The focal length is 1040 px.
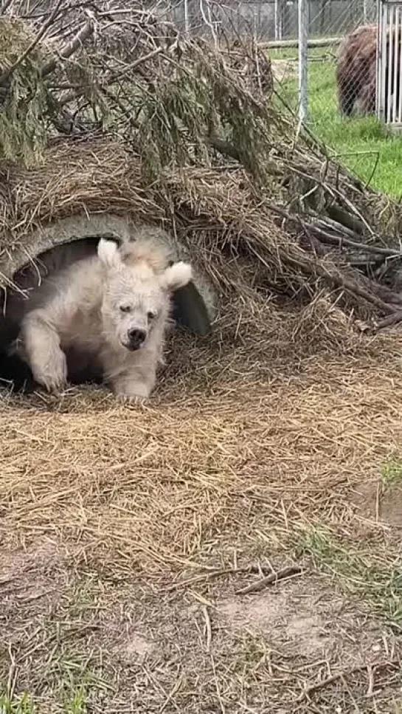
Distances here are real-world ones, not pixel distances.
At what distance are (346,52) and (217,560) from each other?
457 inches

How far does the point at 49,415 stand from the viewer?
15.4 feet

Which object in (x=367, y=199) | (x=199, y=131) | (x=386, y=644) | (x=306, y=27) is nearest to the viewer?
(x=386, y=644)

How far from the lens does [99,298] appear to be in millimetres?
5383

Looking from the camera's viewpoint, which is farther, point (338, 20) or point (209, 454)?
point (338, 20)

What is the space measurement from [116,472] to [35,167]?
6.83ft

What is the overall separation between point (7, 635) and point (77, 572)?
377mm

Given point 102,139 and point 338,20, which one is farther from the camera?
point 338,20

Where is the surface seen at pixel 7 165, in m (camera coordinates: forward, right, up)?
(5.34, -0.99, 0.98)

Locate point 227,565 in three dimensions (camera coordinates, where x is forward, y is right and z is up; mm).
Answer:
(3266, 83, -651)

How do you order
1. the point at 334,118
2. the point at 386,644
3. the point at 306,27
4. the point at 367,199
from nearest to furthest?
the point at 386,644
the point at 367,199
the point at 306,27
the point at 334,118

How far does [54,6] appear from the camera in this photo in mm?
5258

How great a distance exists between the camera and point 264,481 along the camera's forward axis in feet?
12.7

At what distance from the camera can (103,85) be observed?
5359 mm

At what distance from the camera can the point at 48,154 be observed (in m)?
5.60

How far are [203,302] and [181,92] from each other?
3.90ft

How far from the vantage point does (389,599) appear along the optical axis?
9.97 feet

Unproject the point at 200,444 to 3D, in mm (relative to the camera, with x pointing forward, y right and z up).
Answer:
(4250, -3, -357)

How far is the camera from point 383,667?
2742 mm

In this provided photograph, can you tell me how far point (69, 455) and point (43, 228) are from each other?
1508mm

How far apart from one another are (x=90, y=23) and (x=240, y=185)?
4.59 ft

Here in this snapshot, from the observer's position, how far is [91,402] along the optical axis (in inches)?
199

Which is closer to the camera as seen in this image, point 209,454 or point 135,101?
point 209,454
